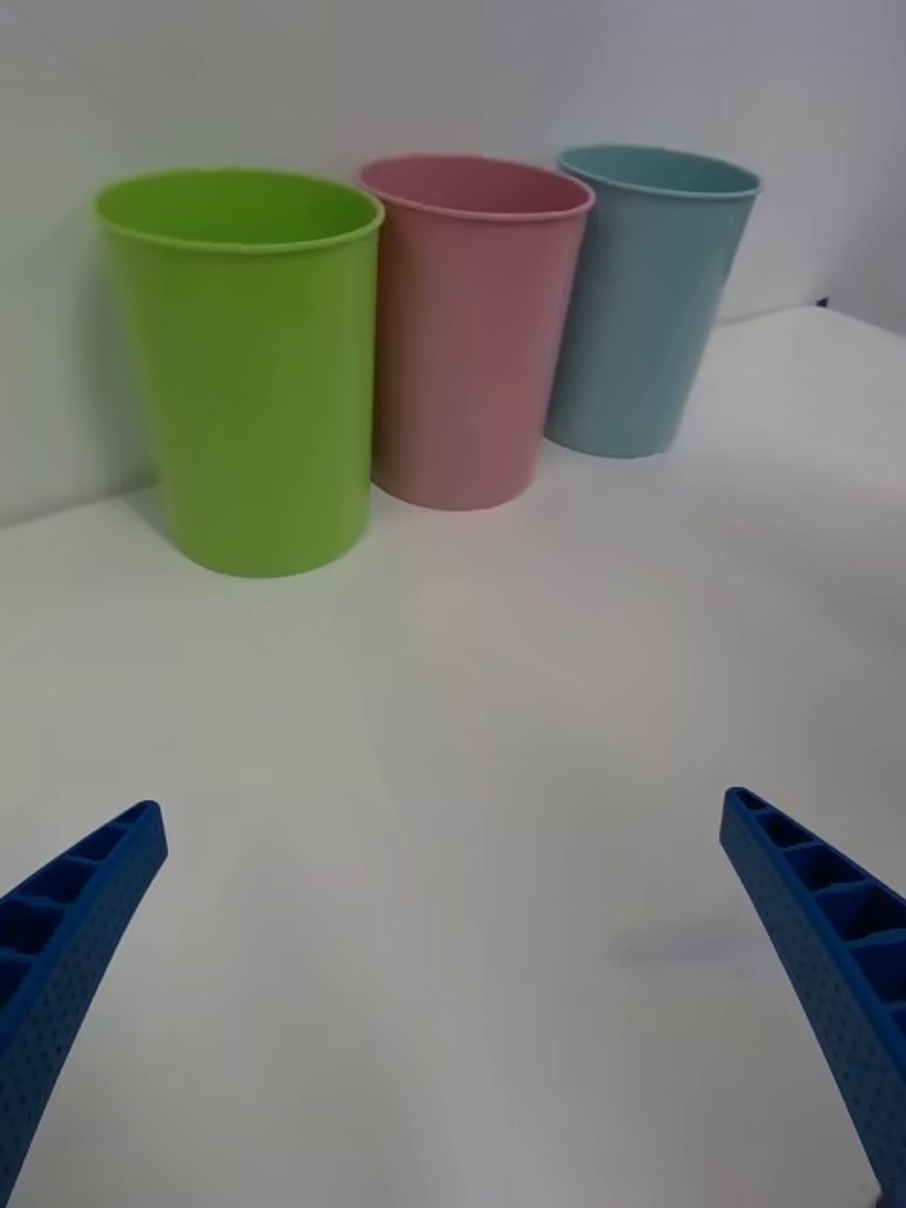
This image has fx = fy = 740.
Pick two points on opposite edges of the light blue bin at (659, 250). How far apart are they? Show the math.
True size ≈ 26.4 cm
Opposite edges: (644, 456), (661, 150)
Size in pixels = √((661 − 644)² + (456 − 150)²) = 306 px
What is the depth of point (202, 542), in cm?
51.6
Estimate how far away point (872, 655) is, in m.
0.509
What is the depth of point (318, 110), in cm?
50.3
